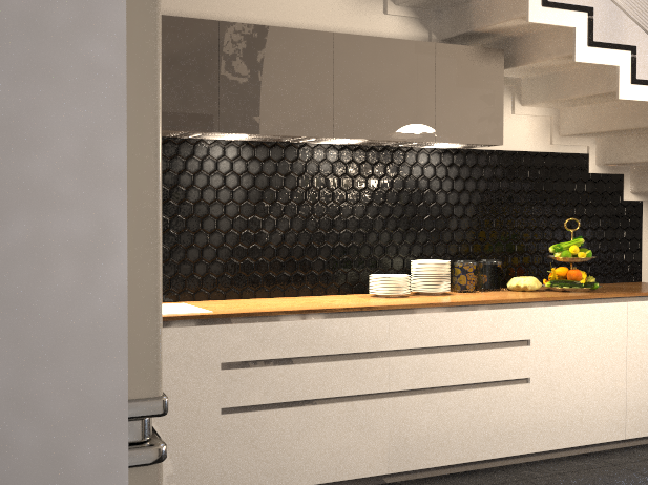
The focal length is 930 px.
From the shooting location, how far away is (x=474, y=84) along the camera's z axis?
16.4 feet

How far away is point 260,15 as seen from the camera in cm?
485

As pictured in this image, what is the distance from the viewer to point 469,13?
5.03 meters

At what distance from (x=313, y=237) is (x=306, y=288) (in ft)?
0.90

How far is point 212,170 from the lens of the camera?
474 centimetres

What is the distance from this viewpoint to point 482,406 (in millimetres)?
4794

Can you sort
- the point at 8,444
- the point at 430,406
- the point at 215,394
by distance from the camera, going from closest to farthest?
1. the point at 8,444
2. the point at 215,394
3. the point at 430,406

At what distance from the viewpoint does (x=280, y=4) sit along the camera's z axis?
16.1ft

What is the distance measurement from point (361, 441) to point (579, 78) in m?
2.32

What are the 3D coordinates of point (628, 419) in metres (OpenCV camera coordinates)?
(1.73, 1.00, 5.24)

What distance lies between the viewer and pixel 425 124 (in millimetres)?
4888

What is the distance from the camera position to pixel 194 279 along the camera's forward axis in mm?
4717

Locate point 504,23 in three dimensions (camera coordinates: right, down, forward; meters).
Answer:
(0.94, -1.14, 4.80)

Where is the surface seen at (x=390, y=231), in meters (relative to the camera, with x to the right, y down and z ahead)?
(0.37, -0.06, 5.21)

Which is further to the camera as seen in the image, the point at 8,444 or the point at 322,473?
the point at 322,473

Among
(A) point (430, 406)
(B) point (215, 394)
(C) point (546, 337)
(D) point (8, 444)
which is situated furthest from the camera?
(C) point (546, 337)

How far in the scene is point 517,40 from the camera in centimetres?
513

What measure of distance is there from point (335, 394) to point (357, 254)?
0.97 metres

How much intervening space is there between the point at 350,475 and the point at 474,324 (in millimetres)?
990

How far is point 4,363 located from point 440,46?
4.65m

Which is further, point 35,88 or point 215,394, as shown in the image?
point 215,394

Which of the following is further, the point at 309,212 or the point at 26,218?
the point at 309,212

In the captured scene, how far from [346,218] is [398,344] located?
2.81 feet
